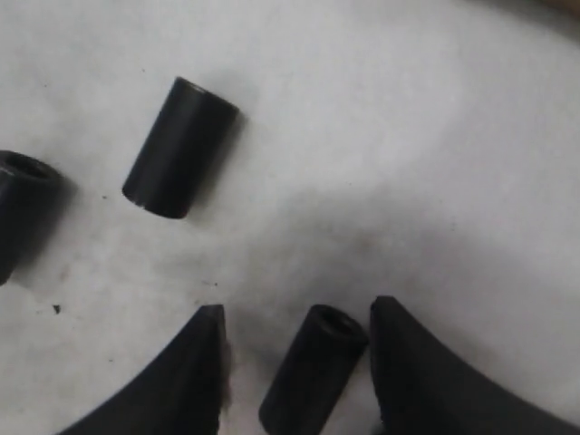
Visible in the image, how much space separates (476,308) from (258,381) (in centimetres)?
6.3

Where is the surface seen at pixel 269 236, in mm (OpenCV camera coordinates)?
(-6, 10, 118)

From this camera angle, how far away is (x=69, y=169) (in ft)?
0.379

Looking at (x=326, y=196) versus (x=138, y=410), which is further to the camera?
(x=326, y=196)

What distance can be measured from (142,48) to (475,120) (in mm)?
85

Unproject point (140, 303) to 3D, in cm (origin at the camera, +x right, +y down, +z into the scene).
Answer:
(-4.1, 2.9, 12.1)

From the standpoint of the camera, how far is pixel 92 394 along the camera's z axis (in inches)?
4.98

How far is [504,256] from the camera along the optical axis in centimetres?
11.8

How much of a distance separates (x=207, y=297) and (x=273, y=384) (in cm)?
2.9

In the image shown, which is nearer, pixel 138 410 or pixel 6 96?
pixel 138 410

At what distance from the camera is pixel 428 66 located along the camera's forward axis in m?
0.110

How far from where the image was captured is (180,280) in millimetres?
120

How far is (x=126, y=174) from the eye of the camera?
11.6 cm

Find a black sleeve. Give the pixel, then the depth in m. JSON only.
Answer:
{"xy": [314, 368], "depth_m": 0.111}

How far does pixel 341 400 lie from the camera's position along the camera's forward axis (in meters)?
0.124

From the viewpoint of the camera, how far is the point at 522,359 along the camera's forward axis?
0.122 metres
